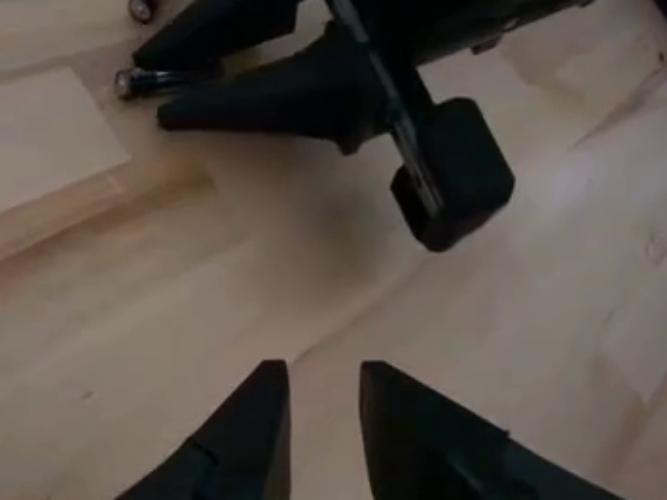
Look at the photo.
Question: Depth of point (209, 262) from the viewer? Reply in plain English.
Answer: The estimated depth of point (209, 262) from the camera is 21.9 cm.

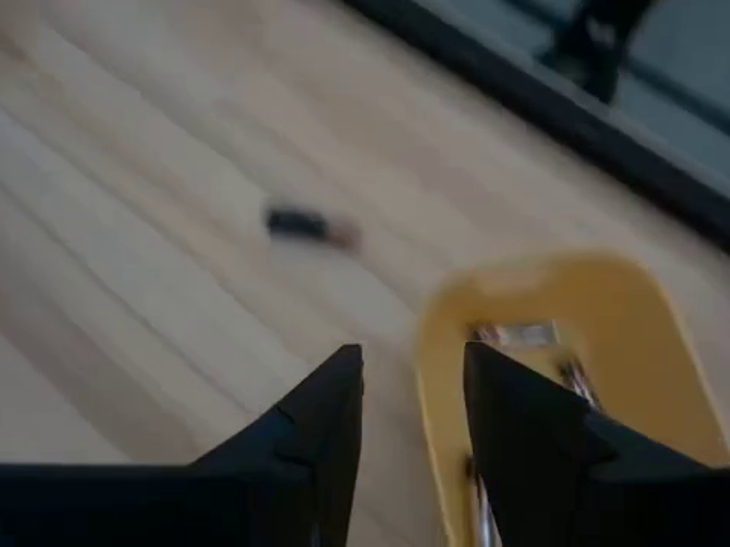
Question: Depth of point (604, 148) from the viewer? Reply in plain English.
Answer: The estimated depth of point (604, 148) from the camera is 27.8 cm.

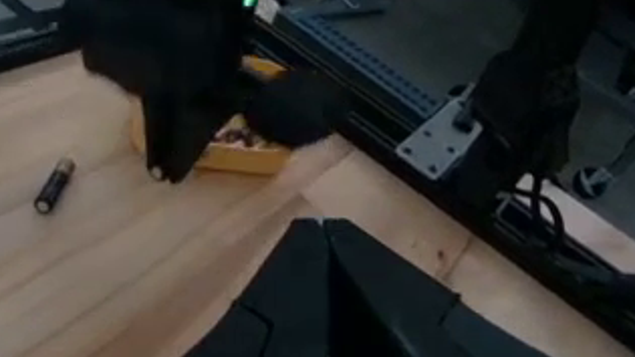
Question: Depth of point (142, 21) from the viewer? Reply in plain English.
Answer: The estimated depth of point (142, 21) from the camera is 32.1 cm.

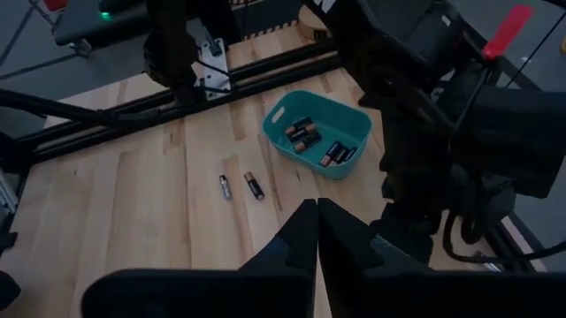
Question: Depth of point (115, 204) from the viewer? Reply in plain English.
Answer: The estimated depth of point (115, 204) from the camera is 49.2 cm.

